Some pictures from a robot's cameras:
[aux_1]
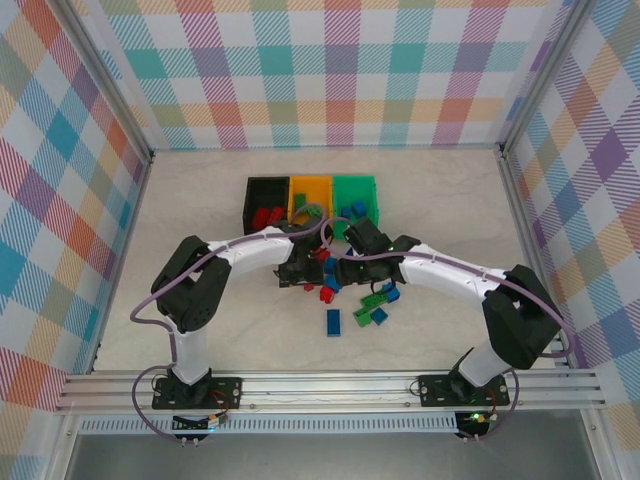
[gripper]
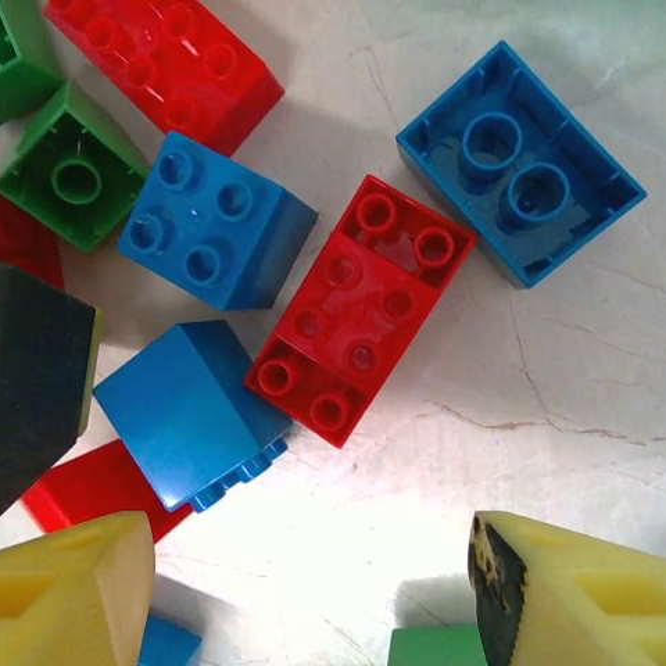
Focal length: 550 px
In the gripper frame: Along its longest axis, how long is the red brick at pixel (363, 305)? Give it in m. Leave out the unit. 0.062
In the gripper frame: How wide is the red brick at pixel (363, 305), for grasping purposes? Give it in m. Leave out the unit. 0.031
